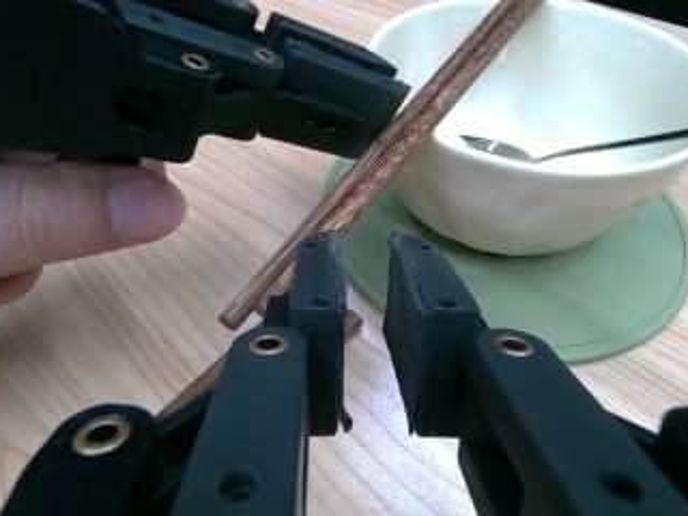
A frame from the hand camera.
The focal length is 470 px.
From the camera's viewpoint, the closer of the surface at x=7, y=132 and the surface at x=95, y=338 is the surface at x=7, y=132.
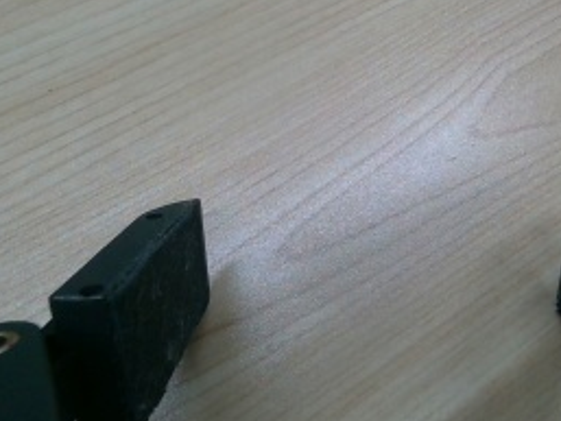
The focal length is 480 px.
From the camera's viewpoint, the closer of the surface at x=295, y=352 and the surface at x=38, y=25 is the surface at x=295, y=352.
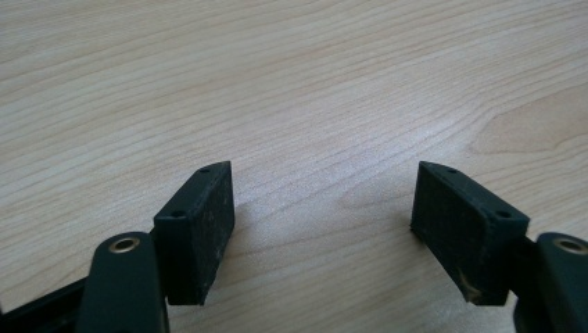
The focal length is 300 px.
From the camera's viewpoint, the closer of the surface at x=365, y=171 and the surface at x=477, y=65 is the surface at x=365, y=171.
